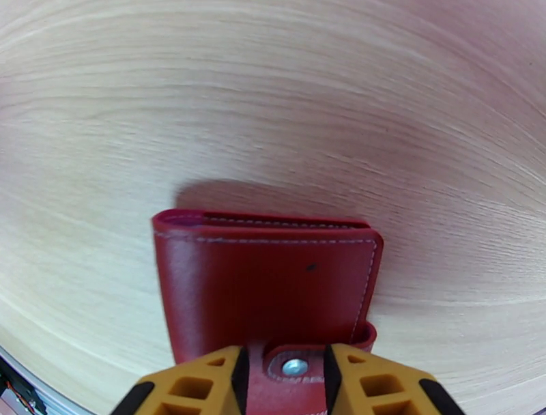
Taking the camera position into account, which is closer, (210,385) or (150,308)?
(210,385)

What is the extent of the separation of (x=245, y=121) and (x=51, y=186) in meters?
0.09

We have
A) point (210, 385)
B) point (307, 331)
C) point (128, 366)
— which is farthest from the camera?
point (128, 366)

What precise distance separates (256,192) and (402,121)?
5.4 cm

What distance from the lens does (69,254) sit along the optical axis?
0.10 metres

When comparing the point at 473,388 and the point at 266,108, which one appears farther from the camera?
the point at 473,388

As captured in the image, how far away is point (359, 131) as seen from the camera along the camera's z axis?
0.288ft

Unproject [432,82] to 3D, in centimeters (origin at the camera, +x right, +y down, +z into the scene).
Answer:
(5.2, -4.5, 8.1)

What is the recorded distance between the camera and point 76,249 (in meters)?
0.10

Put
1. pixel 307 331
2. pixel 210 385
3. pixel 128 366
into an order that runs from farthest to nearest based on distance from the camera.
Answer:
pixel 128 366 > pixel 307 331 > pixel 210 385

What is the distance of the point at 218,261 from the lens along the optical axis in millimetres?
84

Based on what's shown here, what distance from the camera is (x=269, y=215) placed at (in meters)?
0.10

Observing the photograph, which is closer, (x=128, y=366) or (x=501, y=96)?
(x=501, y=96)

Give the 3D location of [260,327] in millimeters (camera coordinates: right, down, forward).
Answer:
(-8, 38, 92)

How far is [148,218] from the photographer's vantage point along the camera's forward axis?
9.8 centimetres

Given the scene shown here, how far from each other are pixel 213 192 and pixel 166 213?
18 mm

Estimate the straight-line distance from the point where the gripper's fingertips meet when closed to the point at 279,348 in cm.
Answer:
0.5

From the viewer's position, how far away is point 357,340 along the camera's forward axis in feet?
0.32

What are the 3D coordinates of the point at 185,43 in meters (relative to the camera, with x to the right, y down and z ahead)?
(-0.033, -0.057, 0.079)

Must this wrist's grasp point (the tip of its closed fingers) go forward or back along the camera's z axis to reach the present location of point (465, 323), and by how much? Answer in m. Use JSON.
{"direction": "forward", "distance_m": 0.022}

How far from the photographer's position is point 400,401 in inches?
2.13

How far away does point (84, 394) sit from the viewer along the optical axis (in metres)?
0.15

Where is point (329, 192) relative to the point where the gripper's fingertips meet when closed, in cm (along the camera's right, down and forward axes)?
(1.3, -5.6, 0.4)

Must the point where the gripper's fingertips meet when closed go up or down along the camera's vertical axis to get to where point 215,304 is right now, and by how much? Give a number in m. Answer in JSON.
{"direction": "up", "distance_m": 0.020}

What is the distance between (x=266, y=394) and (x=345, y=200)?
3.32 inches

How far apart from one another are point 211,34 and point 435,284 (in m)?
0.13

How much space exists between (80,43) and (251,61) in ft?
0.25
